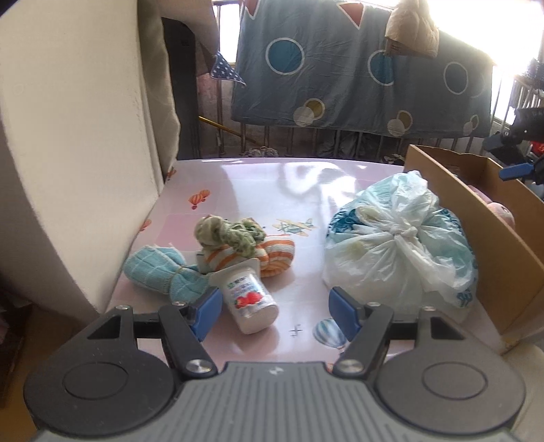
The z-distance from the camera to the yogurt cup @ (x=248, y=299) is 259 mm.
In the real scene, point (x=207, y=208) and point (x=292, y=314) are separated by 272 mm, point to point.
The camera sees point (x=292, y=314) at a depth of 298 mm.
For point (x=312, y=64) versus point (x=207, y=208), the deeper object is point (x=312, y=64).
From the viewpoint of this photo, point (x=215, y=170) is 583 mm away.
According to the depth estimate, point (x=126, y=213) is 386 mm from the camera.
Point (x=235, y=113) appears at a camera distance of 1417 mm.
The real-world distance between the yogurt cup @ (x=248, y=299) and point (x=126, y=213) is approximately 275 mm.
